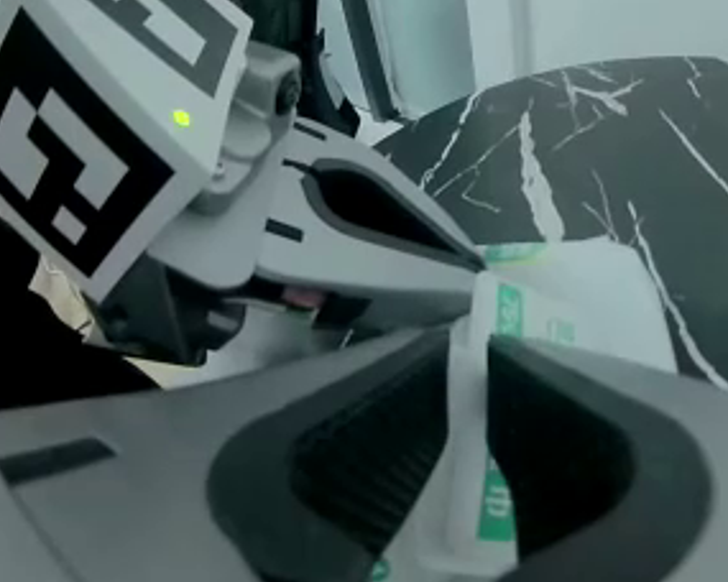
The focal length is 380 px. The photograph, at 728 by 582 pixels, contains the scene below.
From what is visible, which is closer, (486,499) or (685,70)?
(486,499)

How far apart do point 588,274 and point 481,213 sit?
0.412 ft

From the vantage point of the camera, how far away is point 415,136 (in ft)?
1.193

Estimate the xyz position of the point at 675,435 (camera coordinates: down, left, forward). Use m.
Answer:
(0.029, -0.049, 0.054)

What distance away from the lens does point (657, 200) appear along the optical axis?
0.217m

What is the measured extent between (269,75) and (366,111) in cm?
177.7

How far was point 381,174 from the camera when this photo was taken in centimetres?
16.4

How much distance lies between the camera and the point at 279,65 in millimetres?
122

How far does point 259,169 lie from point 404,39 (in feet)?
4.938

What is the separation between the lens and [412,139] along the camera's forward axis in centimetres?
36.0

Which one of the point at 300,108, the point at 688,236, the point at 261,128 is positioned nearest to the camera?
the point at 261,128

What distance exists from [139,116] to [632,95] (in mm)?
425

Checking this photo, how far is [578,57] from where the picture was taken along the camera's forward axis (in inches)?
19.75

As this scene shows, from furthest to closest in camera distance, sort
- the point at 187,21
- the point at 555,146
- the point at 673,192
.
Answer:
1. the point at 555,146
2. the point at 673,192
3. the point at 187,21

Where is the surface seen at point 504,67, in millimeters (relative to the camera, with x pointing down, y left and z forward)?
(-418, -255, 610)

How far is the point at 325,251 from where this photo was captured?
131 millimetres

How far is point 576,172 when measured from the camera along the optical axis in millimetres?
261

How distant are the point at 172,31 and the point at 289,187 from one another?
0.064 m

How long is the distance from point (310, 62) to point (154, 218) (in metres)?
0.970

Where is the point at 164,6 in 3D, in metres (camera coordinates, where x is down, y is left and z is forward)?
(-0.070, 0.060, 0.085)

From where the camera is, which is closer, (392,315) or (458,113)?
(392,315)

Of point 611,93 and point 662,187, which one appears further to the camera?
point 611,93

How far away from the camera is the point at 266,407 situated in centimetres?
8.4
